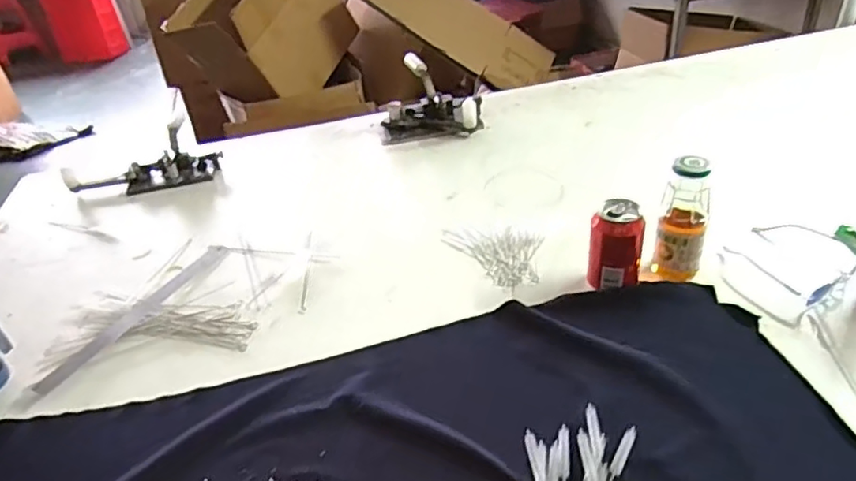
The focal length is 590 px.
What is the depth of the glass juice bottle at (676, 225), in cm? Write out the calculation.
Endpoints: (695, 155), (671, 281)
Real size ~ 16.1 cm
Size in the image = sqrt((695 - 671)**2 + (281 - 155)**2) = 128 px
Distance from the camera = focal length * real size / size in the image = 590 * 16.1 / 128 = 74.2 cm
